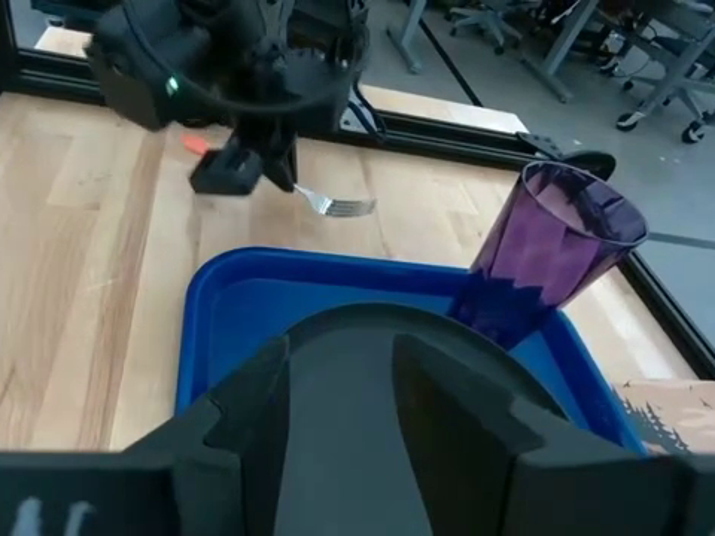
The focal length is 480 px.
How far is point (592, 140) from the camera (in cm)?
277.4
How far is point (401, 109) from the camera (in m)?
0.702
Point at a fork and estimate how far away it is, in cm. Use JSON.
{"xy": [341, 210], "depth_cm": 50.7}
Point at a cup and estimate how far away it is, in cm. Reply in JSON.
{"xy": [569, 228], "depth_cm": 30.2}
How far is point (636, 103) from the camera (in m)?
3.363
